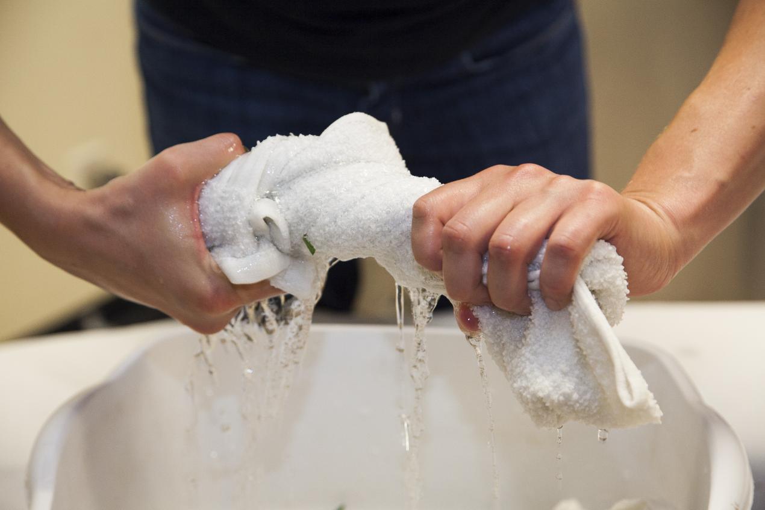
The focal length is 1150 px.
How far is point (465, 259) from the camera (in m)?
0.431
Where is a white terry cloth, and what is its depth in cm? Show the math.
Pixel: (374, 224)
Edges: (226, 167), (658, 407)
Apparent size = sqrt((658 - 226)^2 + (407 - 167)^2) = 494 px
Actual size ≈ 20.0 cm
Depth = focal length * actual size / apparent size = 1150 * 20.0 / 494 = 46.6 cm
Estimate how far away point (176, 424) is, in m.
0.630
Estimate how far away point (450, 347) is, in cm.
62.8
